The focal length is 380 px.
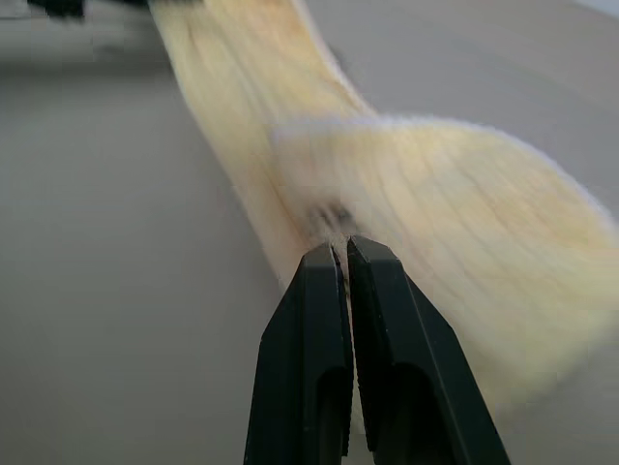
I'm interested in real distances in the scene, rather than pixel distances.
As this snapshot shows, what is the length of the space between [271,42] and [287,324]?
0.689 ft

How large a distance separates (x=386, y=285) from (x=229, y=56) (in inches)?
7.76

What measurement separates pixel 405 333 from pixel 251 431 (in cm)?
2.9

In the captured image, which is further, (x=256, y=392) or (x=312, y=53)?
(x=312, y=53)

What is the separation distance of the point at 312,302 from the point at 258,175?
10.7cm

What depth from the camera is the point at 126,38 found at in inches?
11.30

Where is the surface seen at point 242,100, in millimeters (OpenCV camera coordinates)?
(-33, -70, 202)

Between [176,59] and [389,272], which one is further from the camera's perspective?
[176,59]

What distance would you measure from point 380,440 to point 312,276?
3.2 cm

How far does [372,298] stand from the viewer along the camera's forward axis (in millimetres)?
70

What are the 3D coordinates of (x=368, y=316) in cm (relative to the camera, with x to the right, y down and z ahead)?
(1.2, 1.5, 7.0)

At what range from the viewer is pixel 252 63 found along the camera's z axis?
0.714 feet

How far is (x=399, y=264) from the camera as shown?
0.077 metres

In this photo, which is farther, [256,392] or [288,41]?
[288,41]

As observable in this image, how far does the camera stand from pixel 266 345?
6.6 centimetres

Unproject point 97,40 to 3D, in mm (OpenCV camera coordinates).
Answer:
(-155, -144, 283)

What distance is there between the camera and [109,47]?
0.277m

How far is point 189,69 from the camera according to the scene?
225 millimetres

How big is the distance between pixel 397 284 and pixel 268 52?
195mm

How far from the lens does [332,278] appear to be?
7.4cm

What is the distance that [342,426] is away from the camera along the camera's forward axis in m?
0.065
